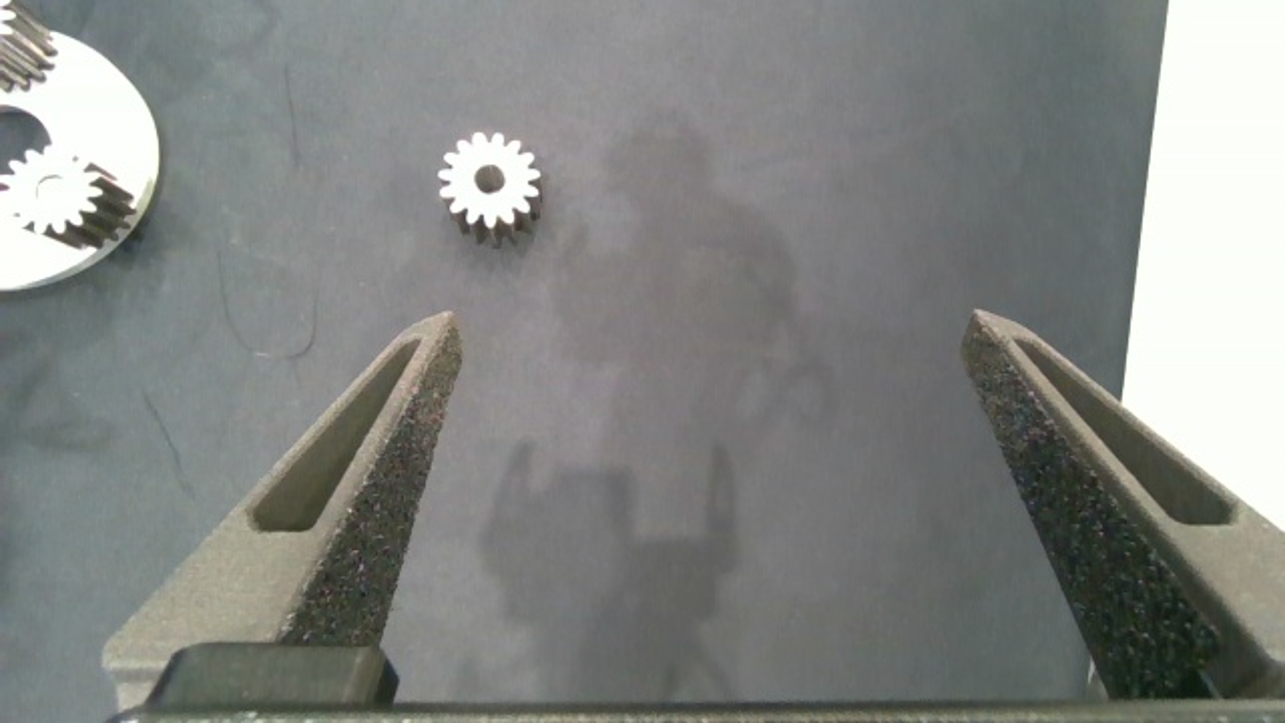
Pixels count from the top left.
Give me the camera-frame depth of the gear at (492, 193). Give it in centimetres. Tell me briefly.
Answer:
Roughly 34.5 cm from the viewpoint.
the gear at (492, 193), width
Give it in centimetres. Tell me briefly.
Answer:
Maybe 4.7 cm.
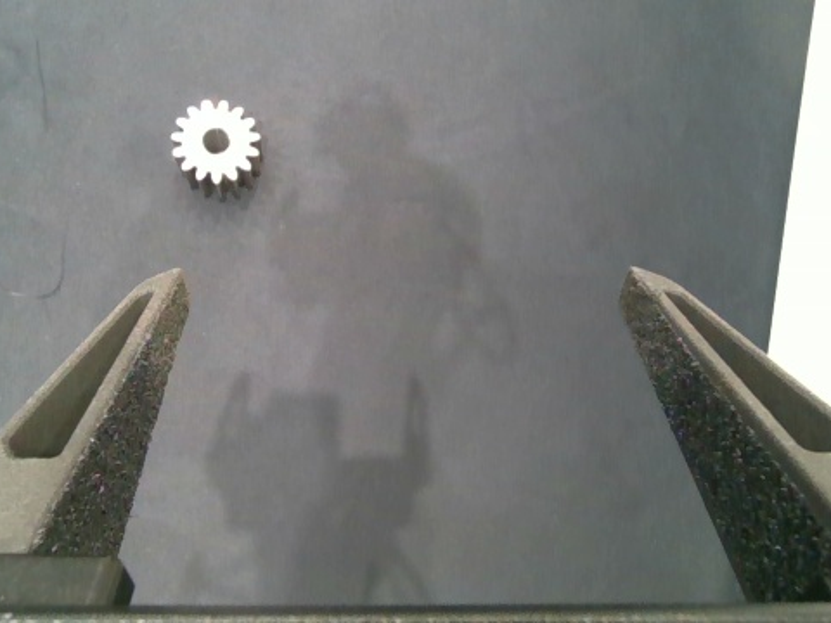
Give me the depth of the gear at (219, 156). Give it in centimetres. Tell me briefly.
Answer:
Roughly 32.3 cm from the viewpoint.
